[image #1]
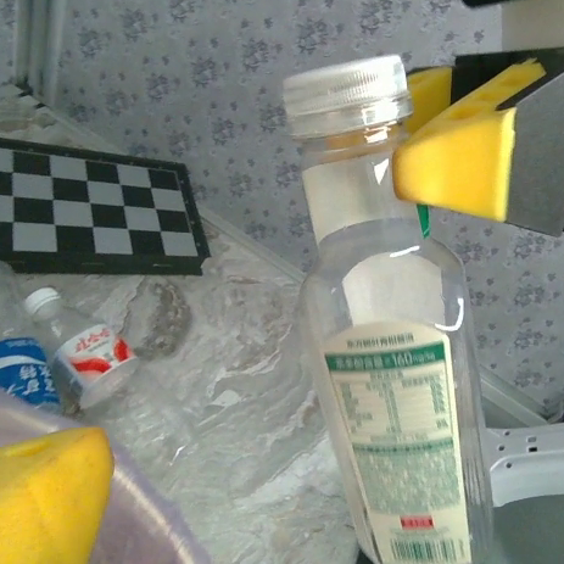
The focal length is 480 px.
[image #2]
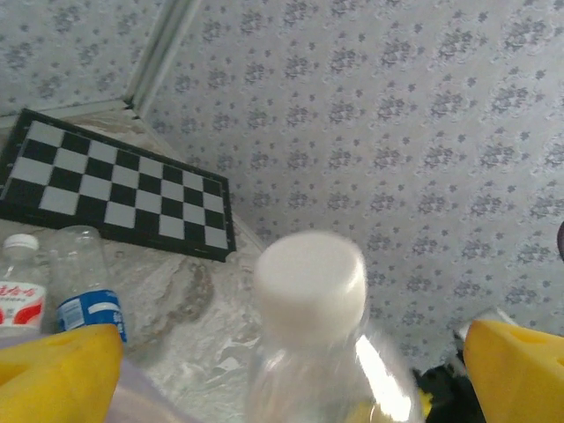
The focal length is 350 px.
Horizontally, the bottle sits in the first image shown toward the right.
